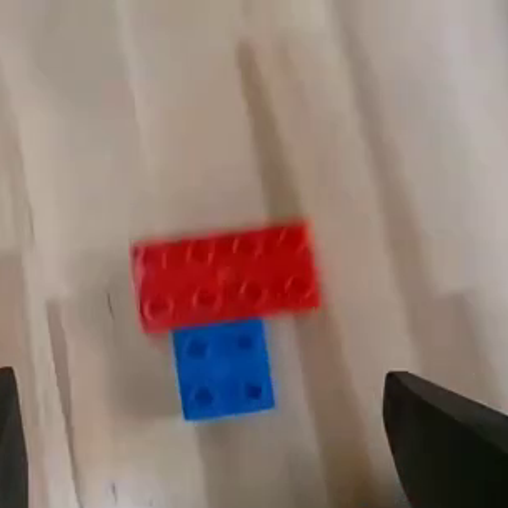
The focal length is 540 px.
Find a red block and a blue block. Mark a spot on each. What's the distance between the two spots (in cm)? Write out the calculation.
Red block: pixel (235, 275), depth: about 19.1 cm
Blue block: pixel (220, 350), depth: about 18.8 cm
Difference across the image: about 2.7 cm
Depth difference = 19.1 - 18.8 = 0.3 cm
Total distance = sqrt(difference across the image^2 + depth difference^2) = sqrt(2.7^2 + 0.3^2) = 2.7 cm
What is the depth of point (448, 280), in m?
0.21
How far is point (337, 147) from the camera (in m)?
0.22
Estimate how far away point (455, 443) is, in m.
0.08
